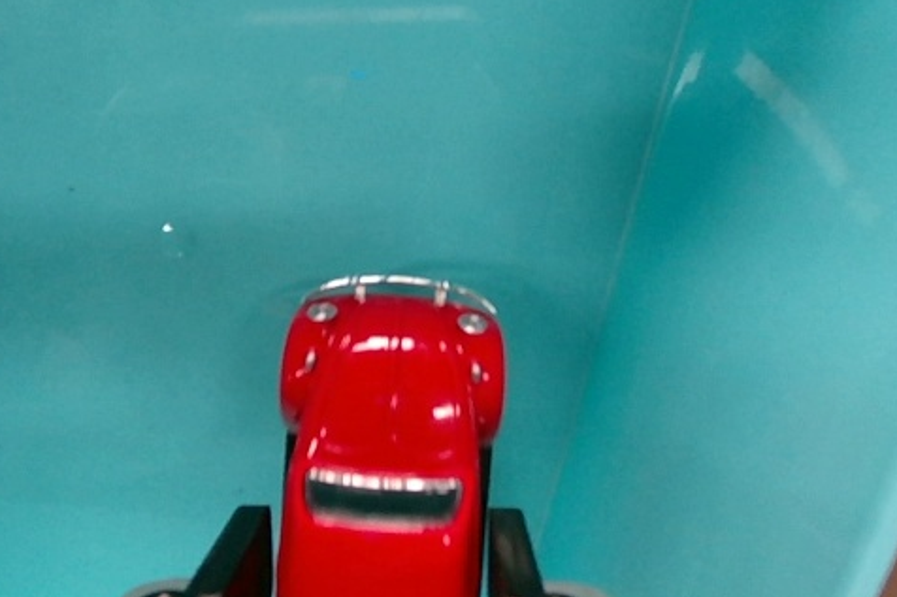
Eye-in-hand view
(1) Estimate the camera's range to the red beetle toy @ (387, 467). Give it in inches.
Solution: roughly 5.0 inches
(2) in gripper-cam coordinates, is the red beetle toy @ (387, 467) an up move or a down move?
Solution: up
